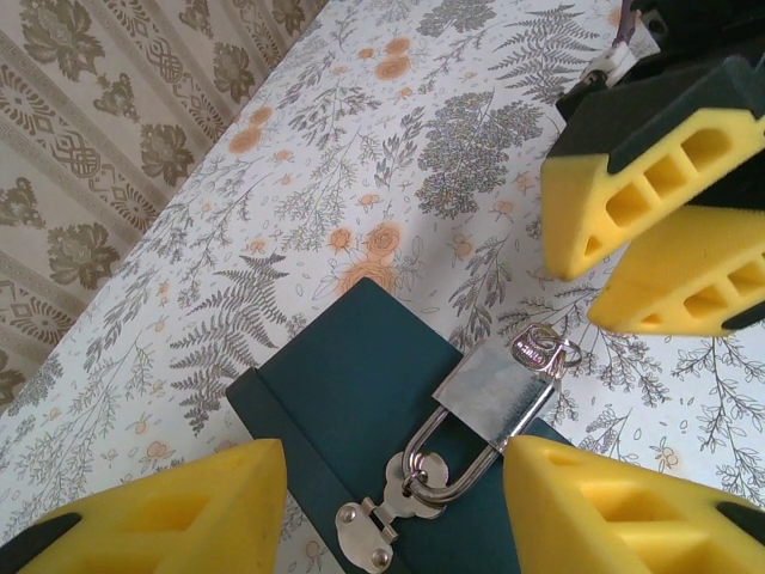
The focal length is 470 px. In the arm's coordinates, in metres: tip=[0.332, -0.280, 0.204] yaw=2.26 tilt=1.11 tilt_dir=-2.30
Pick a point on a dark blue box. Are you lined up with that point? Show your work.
Dark blue box: at (347, 384)
Spot straight below the gripper: (455, 513)
Gap right in the image ≈ -0.036 m
Gap up in the image ≈ 0.046 m
Image right, in the arm's axes = (cos(yaw), sin(yaw)) = (cos(2.26), sin(2.26)) = (-0.636, 0.772)
Image up, in the arm's axes = (-sin(yaw), cos(yaw)) = (-0.772, -0.636)
Move = gap right × image right + gap up × image up = -0.036 × (-0.636, 0.772) + 0.046 × (-0.772, -0.636) = (-0.013, -0.057) m
New position = tip + move = (0.332, -0.280) + (-0.013, -0.057) = (0.319, -0.337) m
Distance to move = √((-0.013)² + (-0.057)²) = 0.058 m
Lined up (within 0.02 m)? 0.058 ≥ 0.02, so no
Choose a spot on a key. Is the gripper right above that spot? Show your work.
Key: at (538, 353)
Spot straight below the gripper: (455, 513)
Gap right in the image ≈ 0.033 m
Gap up in the image ≈ 0.047 m
Image right, in the arm's axes = (cos(yaw), sin(yaw)) = (cos(2.26), sin(2.26)) = (-0.636, 0.772)
Image up, in the arm's axes = (-sin(yaw), cos(yaw)) = (-0.772, -0.636)
Move = gap right × image right + gap up × image up = 0.033 × (-0.636, 0.772) + 0.047 × (-0.772, -0.636) = (-0.057, -0.004) m
New position = tip + move = (0.332, -0.280) + (-0.057, -0.004) = (0.275, -0.284) m
Distance to move = √((-0.057)² + (-0.004)²) = 0.057 m
Lined up (within 0.02 m)? 0.057 ≥ 0.02, so no
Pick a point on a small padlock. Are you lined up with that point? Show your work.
Small padlock: at (503, 401)
Spot straight below the gripper: (455, 513)
Gap right in the image ≈ 0.020 m
Gap up in the image ≈ 0.029 m
Image right, in the arm's axes = (cos(yaw), sin(yaw)) = (cos(2.26), sin(2.26)) = (-0.636, 0.772)
Image up, in the arm's axes = (-sin(yaw), cos(yaw)) = (-0.772, -0.636)
Move = gap right × image right + gap up × image up = 0.020 × (-0.636, 0.772) + 0.029 × (-0.772, -0.636) = (-0.035, -0.003) m
New position = tip + move = (0.332, -0.280) + (-0.035, -0.003) = (0.297, -0.283) m
Distance to move = √((-0.035)² + (-0.003)²) = 0.035 m
Lined up (within 0.02 m)? 0.035 ≥ 0.02, so no
